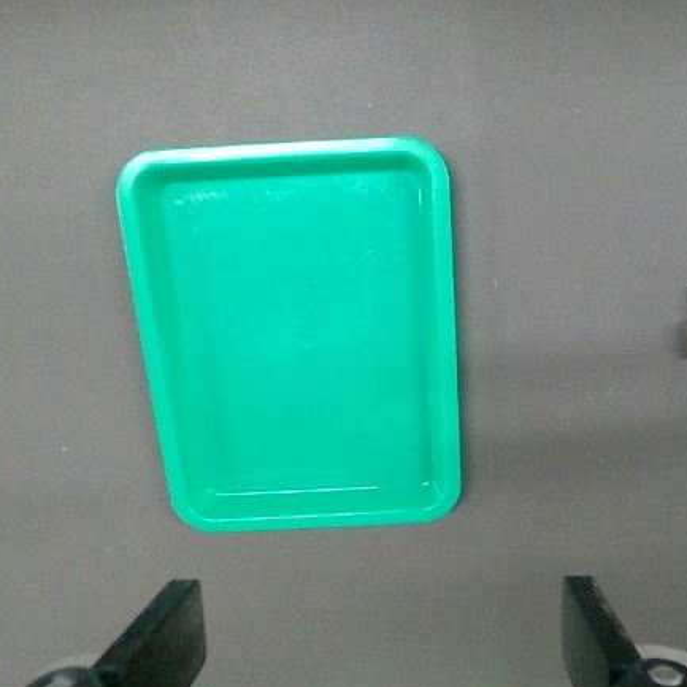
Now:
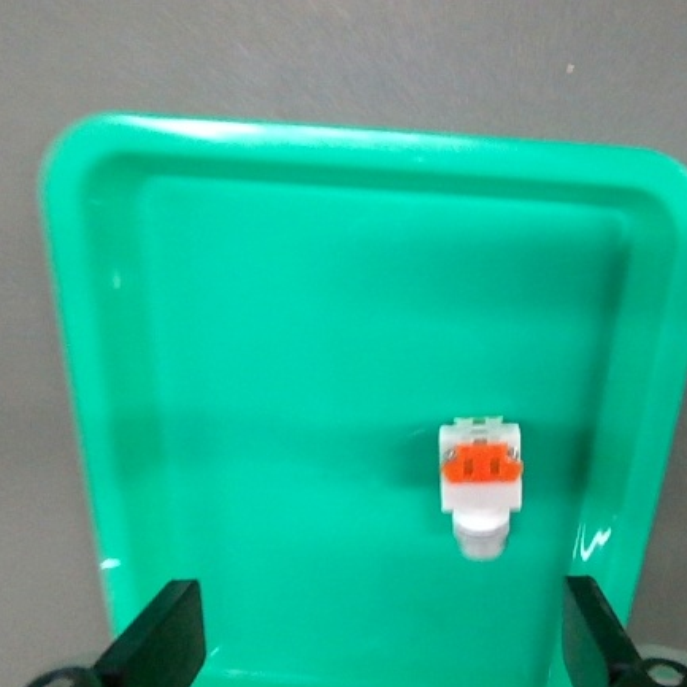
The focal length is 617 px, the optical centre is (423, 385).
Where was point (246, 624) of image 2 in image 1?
[245, 458]
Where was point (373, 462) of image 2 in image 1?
[306, 335]
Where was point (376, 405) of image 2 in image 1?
[302, 299]
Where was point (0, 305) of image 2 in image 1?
[90, 270]
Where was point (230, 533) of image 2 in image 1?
[229, 395]
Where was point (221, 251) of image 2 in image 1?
[208, 223]
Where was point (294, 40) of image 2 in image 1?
[234, 111]
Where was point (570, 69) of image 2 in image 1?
[370, 107]
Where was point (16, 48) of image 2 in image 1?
[97, 133]
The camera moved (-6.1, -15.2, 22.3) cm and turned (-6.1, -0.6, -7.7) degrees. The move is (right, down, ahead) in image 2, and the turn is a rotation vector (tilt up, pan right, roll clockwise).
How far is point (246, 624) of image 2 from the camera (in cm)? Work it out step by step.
Same point in image 1: (245, 458)
Lens distortion: small
With the camera's turn undone = (245, 458) rotated by (6.1, 0.6, 7.7) degrees = (249, 368)
Shift in y = 368 - 624 = -256 px
Pixels from centre = 368 - 385 = -17 px
Depth = (focal length * move down - pixels from centre * move ahead) / shift = (617 * (-15.2) - (-17) * 22.3) / (-256) = (-9378.4 - (-379.1)) / (-256) = -8999.3 / (-256) = 35.2 cm
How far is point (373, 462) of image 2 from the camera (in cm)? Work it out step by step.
Same point in image 1: (306, 335)
Lens distortion: small
With the camera's turn undone = (306, 335) rotated by (6.1, 0.6, 7.7) degrees = (323, 253)
Shift in y = 253 - 462 = -209 px
Pixels from centre = 253 - 385 = -132 px
Depth = (focal length * move down - pixels from centre * move ahead) / shift = (617 * (-15.2) - (-132) * 22.3) / (-209) = (-9378.4 - (-2943.6)) / (-209) = -6434.8 / (-209) = 30.8 cm
